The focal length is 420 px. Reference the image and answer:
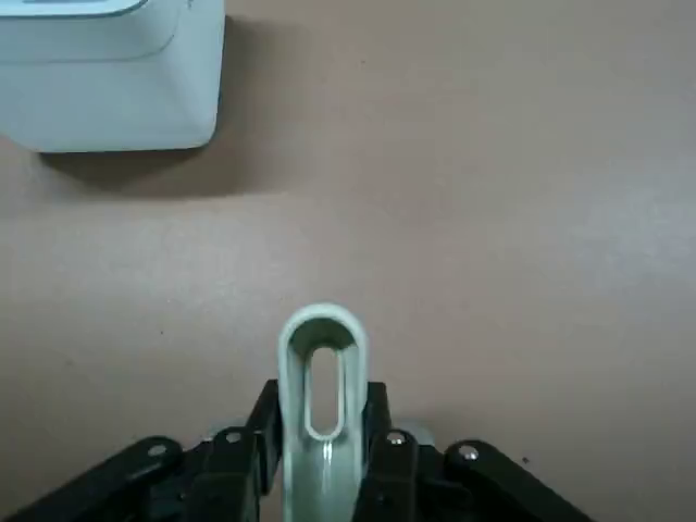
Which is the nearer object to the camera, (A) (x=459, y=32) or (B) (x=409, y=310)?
(B) (x=409, y=310)

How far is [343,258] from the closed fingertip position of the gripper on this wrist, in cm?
13.3

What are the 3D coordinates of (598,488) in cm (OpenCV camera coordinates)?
(13.9, 12.4, 23.4)

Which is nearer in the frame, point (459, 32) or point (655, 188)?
point (655, 188)

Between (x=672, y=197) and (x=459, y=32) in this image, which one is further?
(x=459, y=32)

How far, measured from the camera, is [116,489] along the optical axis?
90mm

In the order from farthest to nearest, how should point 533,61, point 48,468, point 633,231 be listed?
1. point 533,61
2. point 633,231
3. point 48,468

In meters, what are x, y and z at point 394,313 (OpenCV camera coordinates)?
(0.028, 0.029, 0.265)

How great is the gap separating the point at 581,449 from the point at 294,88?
1.012ft

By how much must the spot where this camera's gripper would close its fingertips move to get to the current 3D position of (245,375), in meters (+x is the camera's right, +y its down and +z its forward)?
(-0.054, 0.015, 0.097)

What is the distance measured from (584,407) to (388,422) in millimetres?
186

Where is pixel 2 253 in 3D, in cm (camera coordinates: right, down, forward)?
(-22.9, -0.9, 27.6)

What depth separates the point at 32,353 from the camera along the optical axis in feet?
0.840

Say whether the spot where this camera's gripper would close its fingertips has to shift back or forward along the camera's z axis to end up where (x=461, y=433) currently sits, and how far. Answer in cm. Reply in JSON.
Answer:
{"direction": "forward", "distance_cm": 8.7}

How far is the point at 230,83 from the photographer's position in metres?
0.321

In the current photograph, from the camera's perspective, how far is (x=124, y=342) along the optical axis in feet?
0.849

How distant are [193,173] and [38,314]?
133 mm

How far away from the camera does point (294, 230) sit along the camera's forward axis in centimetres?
28.3

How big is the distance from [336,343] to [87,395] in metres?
0.182

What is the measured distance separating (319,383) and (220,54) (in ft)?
0.812

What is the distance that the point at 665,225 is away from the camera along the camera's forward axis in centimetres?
28.6

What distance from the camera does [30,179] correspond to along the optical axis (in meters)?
0.294

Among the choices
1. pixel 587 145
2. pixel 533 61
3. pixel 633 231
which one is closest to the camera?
pixel 633 231

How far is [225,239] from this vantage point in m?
0.280

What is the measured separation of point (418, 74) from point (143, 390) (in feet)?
0.963

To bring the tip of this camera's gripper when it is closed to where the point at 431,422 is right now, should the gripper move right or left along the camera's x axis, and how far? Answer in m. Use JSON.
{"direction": "right", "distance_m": 0.056}

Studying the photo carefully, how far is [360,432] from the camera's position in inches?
5.50
